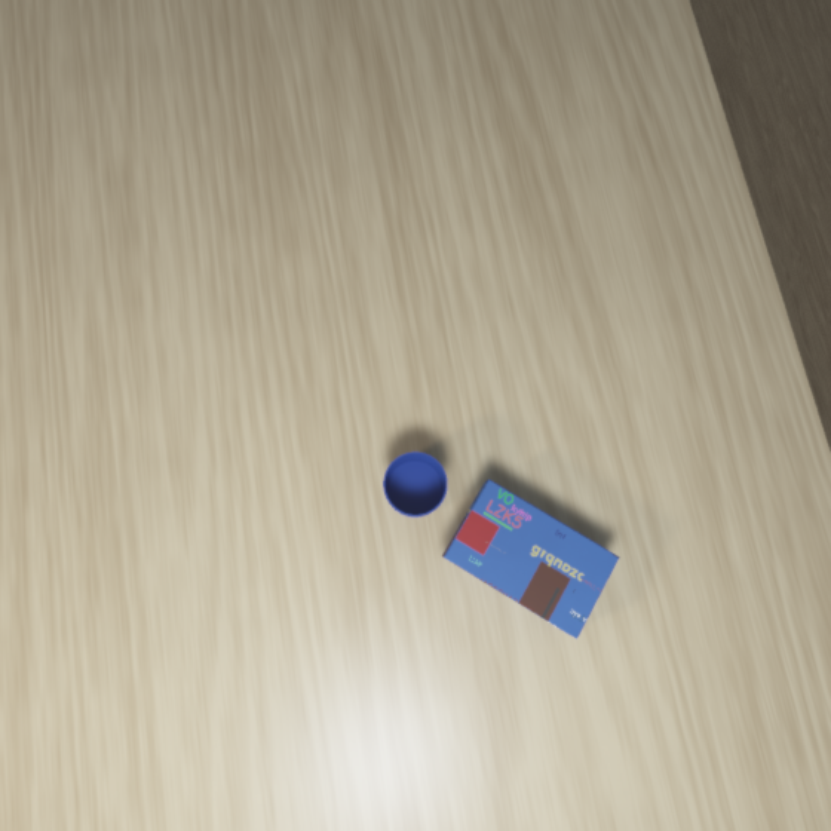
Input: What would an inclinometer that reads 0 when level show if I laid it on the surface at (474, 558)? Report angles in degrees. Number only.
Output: 0
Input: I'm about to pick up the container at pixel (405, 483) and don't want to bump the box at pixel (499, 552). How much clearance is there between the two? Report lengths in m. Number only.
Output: 0.018
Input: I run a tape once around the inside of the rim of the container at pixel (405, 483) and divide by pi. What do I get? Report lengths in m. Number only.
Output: 0.039
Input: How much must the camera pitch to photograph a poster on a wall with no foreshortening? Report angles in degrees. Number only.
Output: 78
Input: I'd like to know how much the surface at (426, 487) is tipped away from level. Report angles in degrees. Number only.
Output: 0
